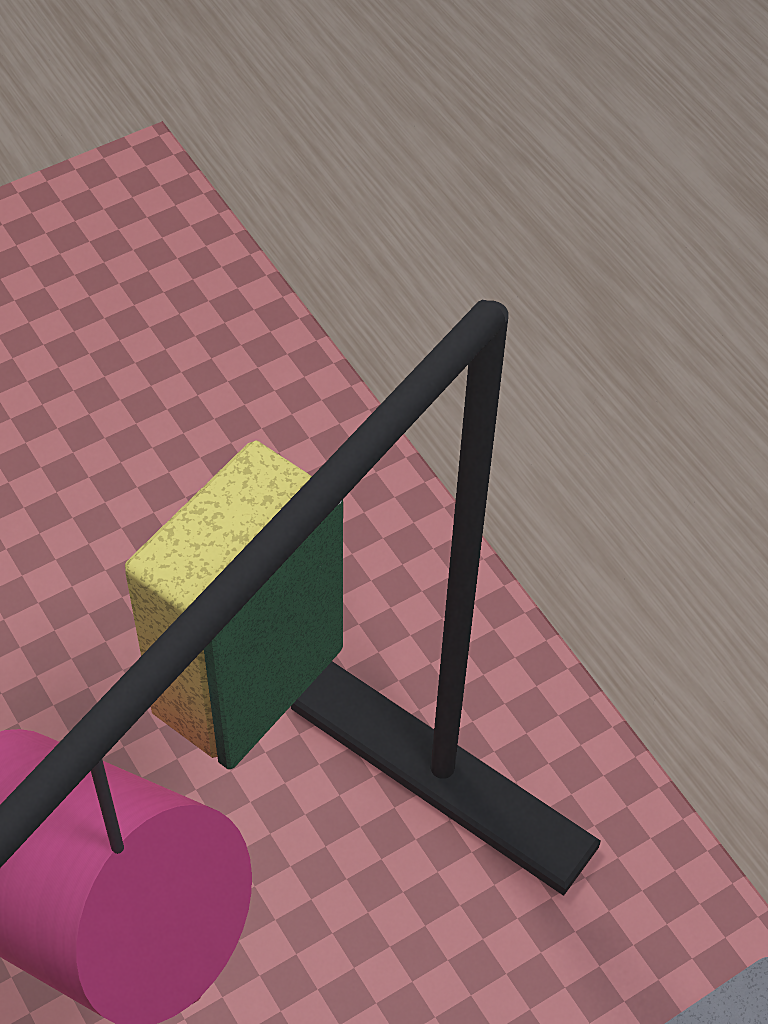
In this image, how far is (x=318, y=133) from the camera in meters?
2.34

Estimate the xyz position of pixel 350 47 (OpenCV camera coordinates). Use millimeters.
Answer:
(-46, -635, 2431)

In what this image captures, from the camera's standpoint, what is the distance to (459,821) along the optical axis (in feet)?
2.75

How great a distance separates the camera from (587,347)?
7.025 feet

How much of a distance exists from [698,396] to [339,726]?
1.33m

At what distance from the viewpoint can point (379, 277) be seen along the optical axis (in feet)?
7.21

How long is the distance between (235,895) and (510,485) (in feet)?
4.79

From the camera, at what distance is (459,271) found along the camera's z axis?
220.6cm

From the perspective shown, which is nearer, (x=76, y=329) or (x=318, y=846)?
(x=318, y=846)

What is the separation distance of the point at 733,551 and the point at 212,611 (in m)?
1.54

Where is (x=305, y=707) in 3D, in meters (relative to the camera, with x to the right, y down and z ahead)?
(-0.038, 0.095, 0.863)

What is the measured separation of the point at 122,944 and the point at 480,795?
0.31 meters

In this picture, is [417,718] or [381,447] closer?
[381,447]

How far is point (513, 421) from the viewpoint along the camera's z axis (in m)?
2.08

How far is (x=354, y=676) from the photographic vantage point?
874mm

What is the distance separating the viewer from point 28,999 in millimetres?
791

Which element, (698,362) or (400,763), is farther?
(698,362)
